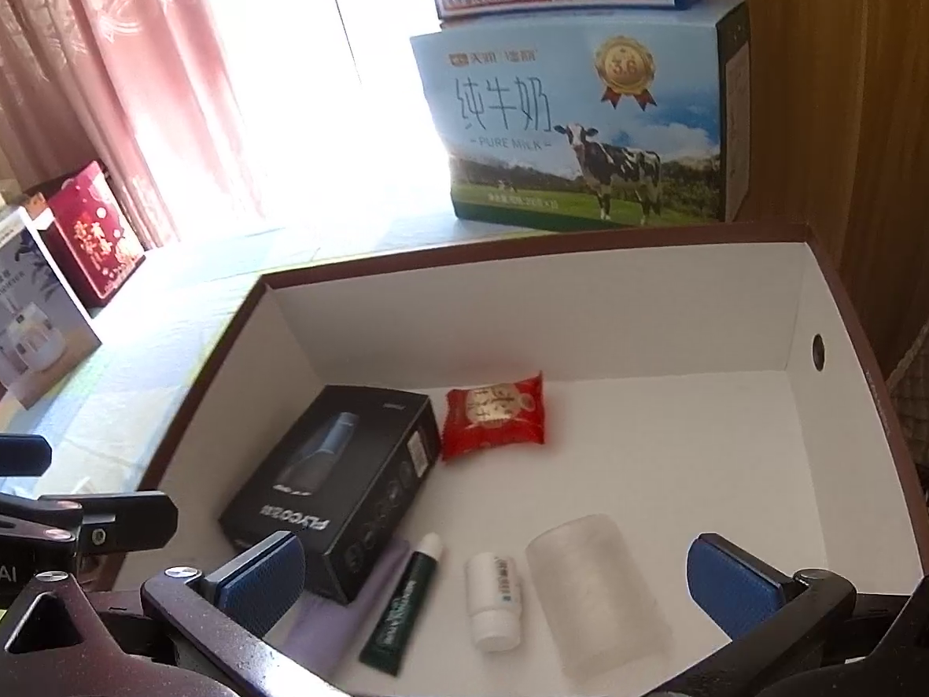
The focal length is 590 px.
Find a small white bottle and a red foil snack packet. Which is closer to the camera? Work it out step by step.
Small white bottle: pixel (493, 599), depth ≈ 28.1 cm
Red foil snack packet: pixel (493, 415), depth ≈ 36.1 cm
Comparison: 28.1 < 36.1
Answer: small white bottle
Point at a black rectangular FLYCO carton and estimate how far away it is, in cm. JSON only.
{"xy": [333, 481], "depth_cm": 31.1}
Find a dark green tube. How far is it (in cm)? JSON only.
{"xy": [403, 611], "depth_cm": 30.0}
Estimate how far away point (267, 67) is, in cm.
131.3
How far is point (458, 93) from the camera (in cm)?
47.4
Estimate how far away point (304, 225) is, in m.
0.669
